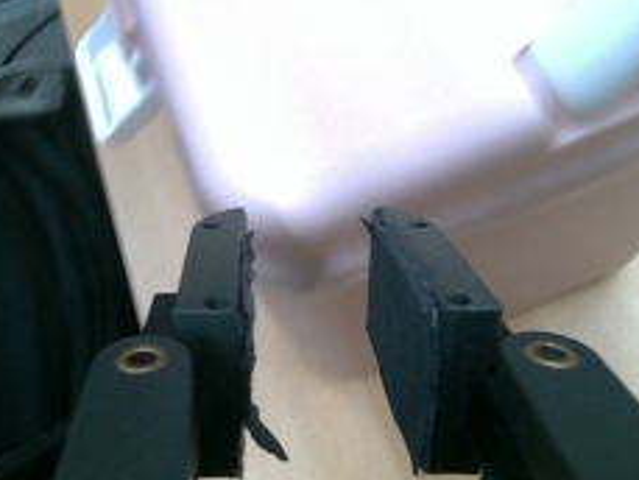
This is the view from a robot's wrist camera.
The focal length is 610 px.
Camera distance of the point at (272, 126)? I need it in mm. Leave out the unit. 144
Range to the point at (598, 40)? I need it in mm. Leave out the unit. 123
Is the point at (604, 238) nearer the camera than the point at (542, 210), or is it the reverse? point at (542, 210)
